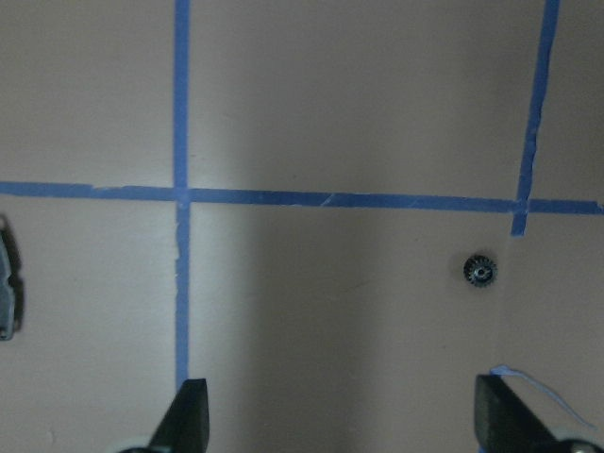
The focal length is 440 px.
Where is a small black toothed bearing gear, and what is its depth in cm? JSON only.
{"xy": [478, 268], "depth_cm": 31.6}
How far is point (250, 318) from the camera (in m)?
0.330
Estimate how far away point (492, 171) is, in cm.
30.9
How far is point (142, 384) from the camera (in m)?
0.340
